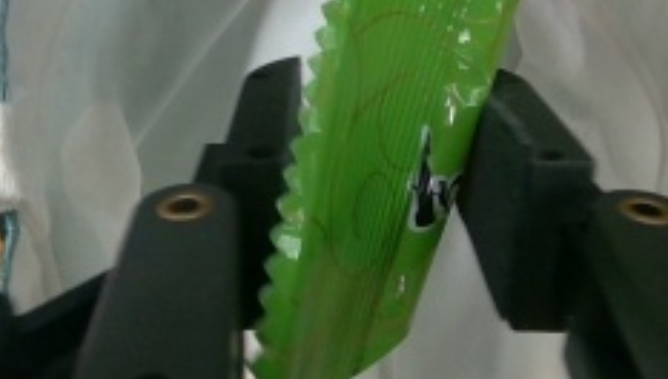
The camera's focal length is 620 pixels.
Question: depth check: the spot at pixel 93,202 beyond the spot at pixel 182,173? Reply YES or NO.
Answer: NO.

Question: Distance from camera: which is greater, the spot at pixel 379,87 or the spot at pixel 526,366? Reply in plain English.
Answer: Farther: the spot at pixel 526,366

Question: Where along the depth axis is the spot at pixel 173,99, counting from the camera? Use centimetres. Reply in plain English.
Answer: About 26.2cm.

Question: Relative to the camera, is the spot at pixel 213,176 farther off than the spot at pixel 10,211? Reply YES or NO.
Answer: NO.

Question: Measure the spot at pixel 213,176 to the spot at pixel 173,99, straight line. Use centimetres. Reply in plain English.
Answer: It comes to 18.7cm.

